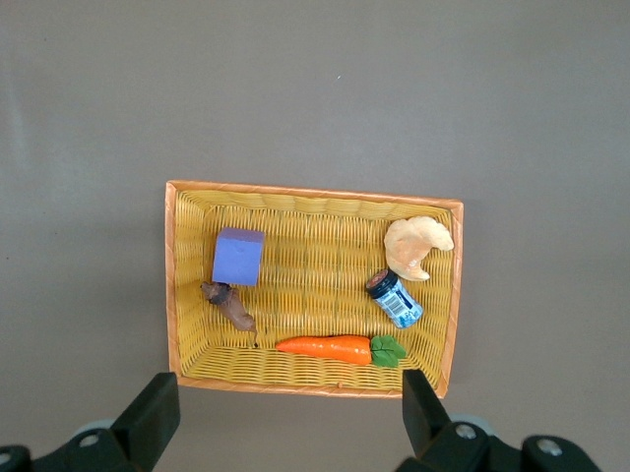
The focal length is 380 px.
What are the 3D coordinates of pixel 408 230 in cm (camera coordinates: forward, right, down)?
(51.7, 12.3, -1.0)

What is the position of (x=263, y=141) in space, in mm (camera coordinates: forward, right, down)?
(550, -78, -139)

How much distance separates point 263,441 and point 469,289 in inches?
16.00

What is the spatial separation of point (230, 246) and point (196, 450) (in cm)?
36.0

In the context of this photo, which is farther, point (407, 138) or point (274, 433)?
point (274, 433)

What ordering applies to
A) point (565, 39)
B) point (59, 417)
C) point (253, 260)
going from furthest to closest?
point (59, 417) → point (565, 39) → point (253, 260)

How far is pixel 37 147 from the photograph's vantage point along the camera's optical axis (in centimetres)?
54.2

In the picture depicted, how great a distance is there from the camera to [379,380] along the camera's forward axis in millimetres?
555

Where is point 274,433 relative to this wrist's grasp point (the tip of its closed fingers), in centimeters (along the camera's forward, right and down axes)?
(44.5, -5.8, 25.5)

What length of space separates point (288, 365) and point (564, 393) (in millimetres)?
452

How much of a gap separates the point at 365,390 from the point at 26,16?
702 millimetres

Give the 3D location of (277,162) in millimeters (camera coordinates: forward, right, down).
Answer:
(554, -58, -109)

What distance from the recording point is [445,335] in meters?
0.537

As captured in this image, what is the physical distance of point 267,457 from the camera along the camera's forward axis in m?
0.614

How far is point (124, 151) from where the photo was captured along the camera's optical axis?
1.793 feet

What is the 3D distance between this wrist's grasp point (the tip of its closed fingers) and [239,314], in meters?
0.379

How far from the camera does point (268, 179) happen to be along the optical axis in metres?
0.557

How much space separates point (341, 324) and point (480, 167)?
1.031ft

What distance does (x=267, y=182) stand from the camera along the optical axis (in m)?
0.557

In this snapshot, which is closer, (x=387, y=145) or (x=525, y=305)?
(x=387, y=145)

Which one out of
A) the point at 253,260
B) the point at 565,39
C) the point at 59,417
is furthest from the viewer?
the point at 59,417

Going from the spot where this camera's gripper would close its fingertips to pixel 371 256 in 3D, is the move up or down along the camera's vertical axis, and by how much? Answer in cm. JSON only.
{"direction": "up", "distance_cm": 3.2}

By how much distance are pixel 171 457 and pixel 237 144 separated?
1.670ft

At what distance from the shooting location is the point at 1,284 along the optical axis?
22.27 inches

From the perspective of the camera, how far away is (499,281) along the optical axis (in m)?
0.586

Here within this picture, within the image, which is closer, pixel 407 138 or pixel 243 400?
pixel 407 138

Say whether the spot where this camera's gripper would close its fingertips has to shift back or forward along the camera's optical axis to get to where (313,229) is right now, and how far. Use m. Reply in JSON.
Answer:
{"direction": "forward", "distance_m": 0.399}
